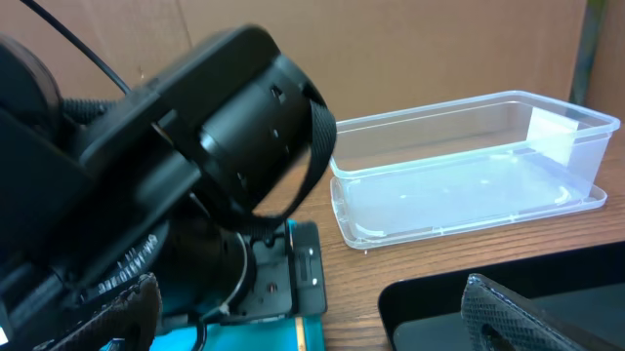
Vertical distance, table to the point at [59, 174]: 228 mm
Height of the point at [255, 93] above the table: 231 mm
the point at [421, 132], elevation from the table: 71 mm
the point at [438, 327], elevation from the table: 0 mm
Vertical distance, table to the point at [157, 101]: 239 mm
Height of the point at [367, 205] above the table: 59 mm
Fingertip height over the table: 182 mm
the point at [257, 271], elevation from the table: 114 mm
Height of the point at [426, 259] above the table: 0 mm
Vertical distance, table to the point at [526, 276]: 25 mm
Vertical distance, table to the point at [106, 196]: 210 mm
